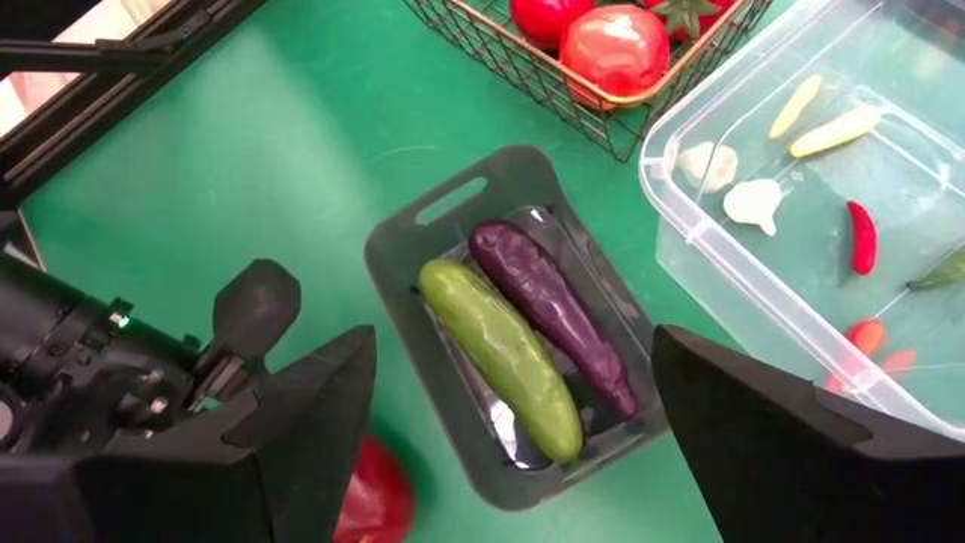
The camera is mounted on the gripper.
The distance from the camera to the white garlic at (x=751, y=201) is 34 centimeters.
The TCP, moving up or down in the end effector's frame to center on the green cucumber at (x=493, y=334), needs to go 10 centimeters down.
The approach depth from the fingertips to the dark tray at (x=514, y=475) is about 16 centimeters.
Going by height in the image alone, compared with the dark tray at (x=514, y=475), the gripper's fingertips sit higher.
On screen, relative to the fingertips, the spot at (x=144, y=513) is lower.
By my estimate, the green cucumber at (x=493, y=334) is 33 centimeters from the camera.
